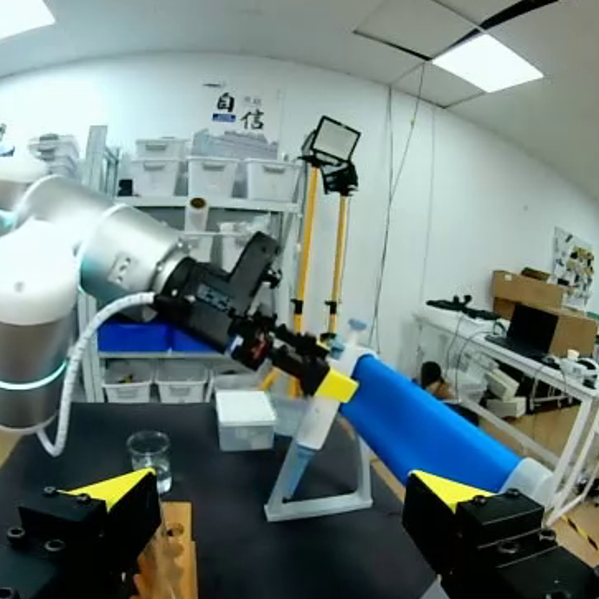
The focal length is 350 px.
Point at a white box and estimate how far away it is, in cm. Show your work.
Pixel: (246, 411)
Opposite edges: (218, 421), (276, 421)
Span in pixels = 276 - 218 = 58 px
Physical span ~ 10.5 cm
Distance from the camera = focal length * physical span / span in pixels = 350 * 10.5 / 58 = 63.4 cm
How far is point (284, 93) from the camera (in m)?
2.017
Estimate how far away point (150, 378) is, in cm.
211.2
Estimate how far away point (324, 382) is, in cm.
28.0
